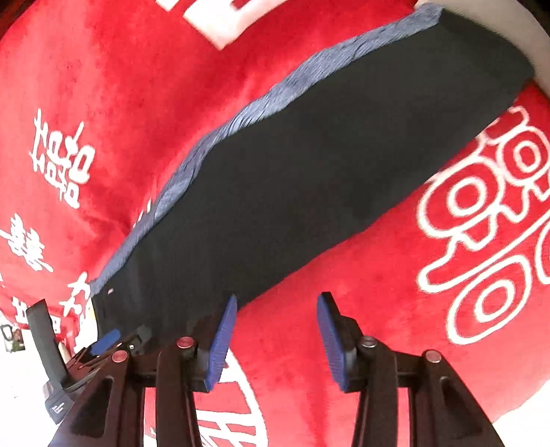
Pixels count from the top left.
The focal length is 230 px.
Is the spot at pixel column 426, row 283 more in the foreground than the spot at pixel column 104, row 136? Yes.
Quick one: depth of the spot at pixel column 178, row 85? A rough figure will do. 22 cm.
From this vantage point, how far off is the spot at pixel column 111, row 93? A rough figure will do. 18 cm.
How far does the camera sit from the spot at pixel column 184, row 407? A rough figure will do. 4 cm.
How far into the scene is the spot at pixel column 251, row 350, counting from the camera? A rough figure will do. 18 cm.
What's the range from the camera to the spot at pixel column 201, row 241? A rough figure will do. 22 cm.
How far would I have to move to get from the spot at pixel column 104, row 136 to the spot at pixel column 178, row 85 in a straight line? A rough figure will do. 12 cm.
